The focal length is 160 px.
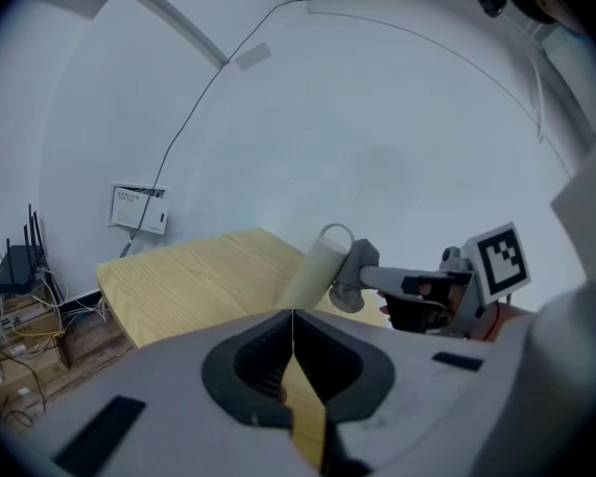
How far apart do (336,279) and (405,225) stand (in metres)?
0.52

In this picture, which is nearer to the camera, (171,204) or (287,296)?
(287,296)

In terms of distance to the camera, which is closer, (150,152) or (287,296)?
(287,296)

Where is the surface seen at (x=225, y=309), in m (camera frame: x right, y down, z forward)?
(-0.123, 0.124, 0.245)

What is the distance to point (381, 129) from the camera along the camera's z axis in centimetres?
51.9

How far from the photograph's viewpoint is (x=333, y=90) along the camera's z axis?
20.70 inches

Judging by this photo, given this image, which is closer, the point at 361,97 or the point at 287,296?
the point at 287,296

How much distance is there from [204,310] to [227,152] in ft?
2.47

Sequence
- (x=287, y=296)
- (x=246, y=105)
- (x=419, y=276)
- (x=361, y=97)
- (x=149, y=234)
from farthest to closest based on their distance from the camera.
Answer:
1. (x=149, y=234)
2. (x=246, y=105)
3. (x=361, y=97)
4. (x=287, y=296)
5. (x=419, y=276)

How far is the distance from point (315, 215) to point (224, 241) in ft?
1.21

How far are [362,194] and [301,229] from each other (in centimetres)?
28.9

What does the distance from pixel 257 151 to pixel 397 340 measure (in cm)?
77.9

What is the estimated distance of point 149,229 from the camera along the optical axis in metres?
0.61

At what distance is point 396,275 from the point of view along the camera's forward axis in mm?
161

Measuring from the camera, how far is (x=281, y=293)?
1.182 feet

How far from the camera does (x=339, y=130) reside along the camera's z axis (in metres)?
0.56

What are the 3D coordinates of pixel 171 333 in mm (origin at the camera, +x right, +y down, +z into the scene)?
(-166, 131, 158)

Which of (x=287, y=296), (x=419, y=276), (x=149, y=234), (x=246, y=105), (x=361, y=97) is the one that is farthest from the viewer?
(x=149, y=234)

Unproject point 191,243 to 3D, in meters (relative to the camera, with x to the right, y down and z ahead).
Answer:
(-0.270, 0.016, 0.352)

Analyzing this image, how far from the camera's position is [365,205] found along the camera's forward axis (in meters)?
0.59

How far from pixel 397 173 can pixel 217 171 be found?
32.90 inches

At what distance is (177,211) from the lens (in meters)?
0.79

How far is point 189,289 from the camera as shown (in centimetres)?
23.7
